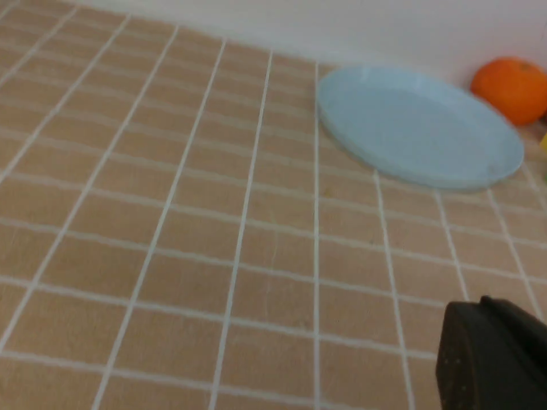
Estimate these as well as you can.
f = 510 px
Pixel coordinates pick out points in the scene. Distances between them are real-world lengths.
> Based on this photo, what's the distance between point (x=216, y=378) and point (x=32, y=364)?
8.2 cm
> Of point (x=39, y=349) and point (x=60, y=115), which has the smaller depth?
point (x=39, y=349)
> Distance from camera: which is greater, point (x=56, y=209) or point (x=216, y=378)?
point (x=56, y=209)
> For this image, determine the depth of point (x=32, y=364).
22.8 cm
